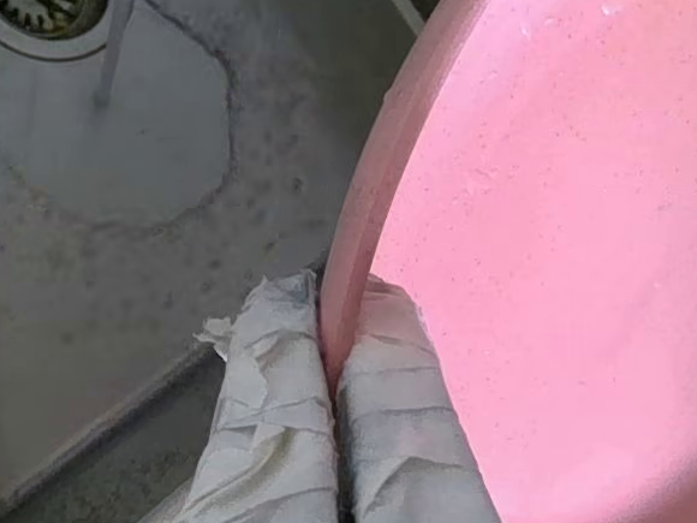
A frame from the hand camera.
From the lens, the spot at (428, 219) is about 15.1 centimetres away.
From the lens, the spot at (167, 18) is about 58.5 centimetres away.
From the lens, the spot at (113, 231) is about 51.5 centimetres away.
From the lens, the spot at (272, 112) is about 60.5 centimetres away.
